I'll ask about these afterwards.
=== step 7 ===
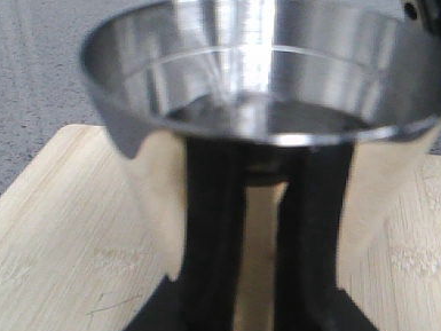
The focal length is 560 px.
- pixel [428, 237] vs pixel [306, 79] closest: Pixel [306, 79].
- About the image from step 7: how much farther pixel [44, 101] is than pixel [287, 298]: 32.3 cm.
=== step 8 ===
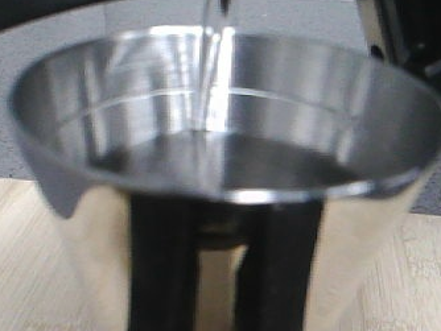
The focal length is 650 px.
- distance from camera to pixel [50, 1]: 10.1 cm.
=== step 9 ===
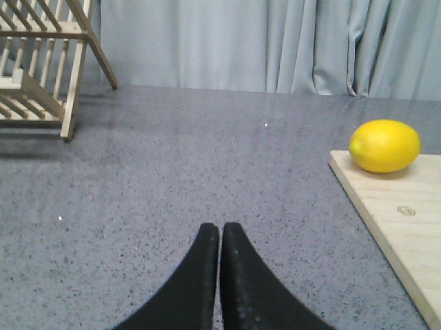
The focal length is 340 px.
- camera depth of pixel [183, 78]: 77.4 cm.
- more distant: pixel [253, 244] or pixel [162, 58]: Pixel [162, 58].
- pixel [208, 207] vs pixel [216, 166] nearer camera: Pixel [208, 207].
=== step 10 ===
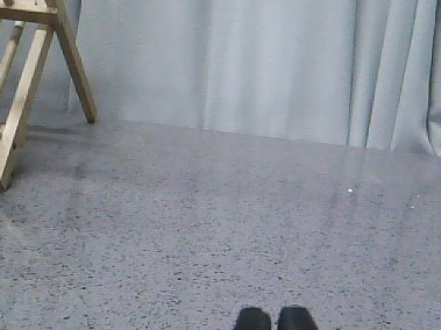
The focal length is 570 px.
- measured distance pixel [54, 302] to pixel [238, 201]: 21.9 cm.
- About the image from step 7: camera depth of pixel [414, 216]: 25.7 cm.
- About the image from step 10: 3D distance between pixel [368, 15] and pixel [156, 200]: 40.1 cm.
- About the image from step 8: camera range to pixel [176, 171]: 9.4 cm.
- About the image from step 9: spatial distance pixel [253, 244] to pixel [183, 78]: 53.0 cm.
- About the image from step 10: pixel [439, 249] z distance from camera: 44.6 cm.
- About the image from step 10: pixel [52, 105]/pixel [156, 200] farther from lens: Pixel [52, 105].
